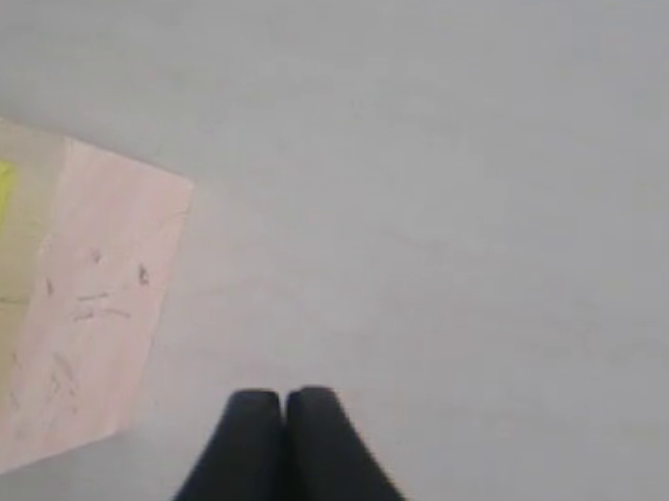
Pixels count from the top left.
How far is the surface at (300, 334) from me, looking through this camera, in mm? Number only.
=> 266
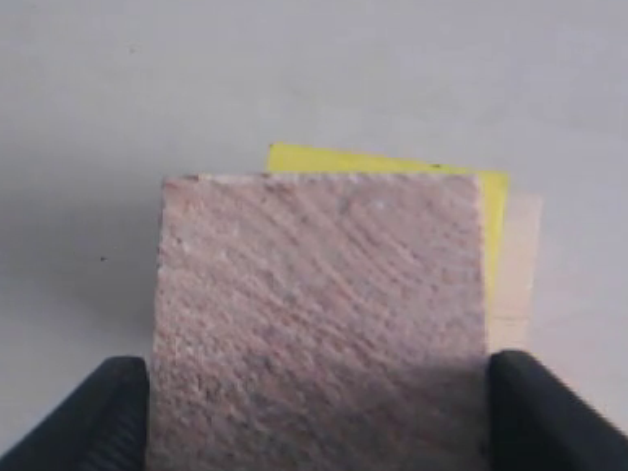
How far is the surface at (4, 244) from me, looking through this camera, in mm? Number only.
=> 374
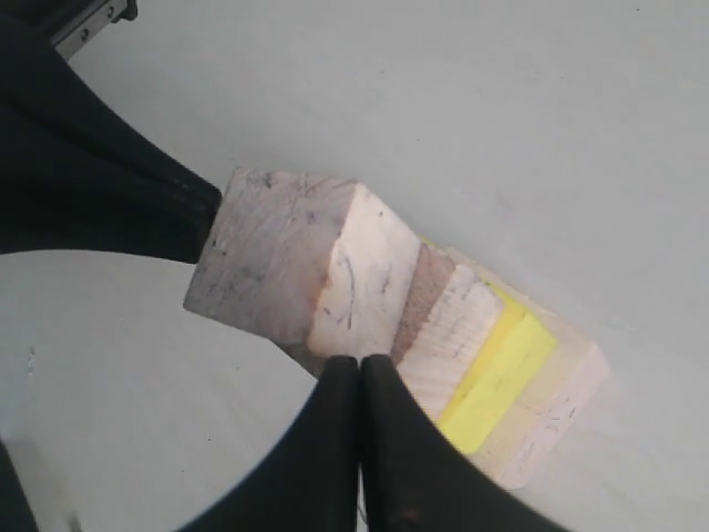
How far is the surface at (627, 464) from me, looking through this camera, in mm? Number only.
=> 272
